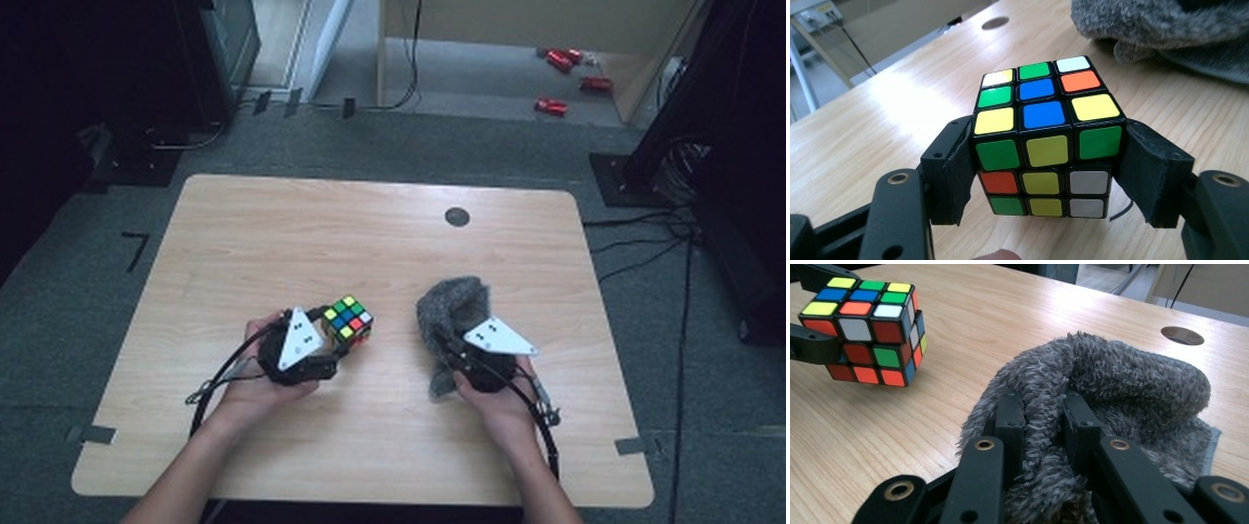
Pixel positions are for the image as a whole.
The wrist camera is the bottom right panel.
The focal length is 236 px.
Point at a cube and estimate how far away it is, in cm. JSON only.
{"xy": [866, 329], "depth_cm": 14.4}
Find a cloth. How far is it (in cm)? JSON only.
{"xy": [1124, 382], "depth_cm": 11.8}
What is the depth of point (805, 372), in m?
0.22
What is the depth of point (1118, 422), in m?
0.13
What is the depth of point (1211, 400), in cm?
20.9
